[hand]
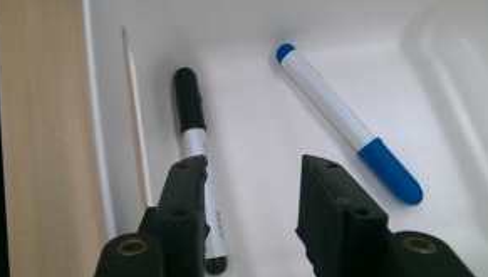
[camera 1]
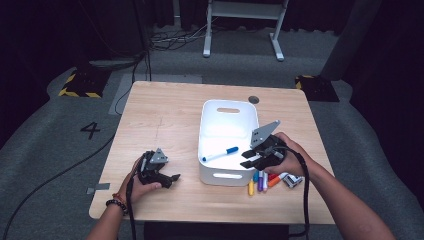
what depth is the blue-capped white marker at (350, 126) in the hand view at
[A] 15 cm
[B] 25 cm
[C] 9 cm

B

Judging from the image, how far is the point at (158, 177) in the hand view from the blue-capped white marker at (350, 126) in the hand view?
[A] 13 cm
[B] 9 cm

A

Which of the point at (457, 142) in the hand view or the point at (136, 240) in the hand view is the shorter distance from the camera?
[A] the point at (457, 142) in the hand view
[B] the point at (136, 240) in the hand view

B

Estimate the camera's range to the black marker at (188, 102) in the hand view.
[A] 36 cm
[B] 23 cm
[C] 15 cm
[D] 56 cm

B

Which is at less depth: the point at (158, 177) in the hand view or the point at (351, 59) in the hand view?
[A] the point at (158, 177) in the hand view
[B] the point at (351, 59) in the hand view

A

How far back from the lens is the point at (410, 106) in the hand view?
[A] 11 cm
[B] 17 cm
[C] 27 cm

C

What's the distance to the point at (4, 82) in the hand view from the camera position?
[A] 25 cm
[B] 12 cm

A

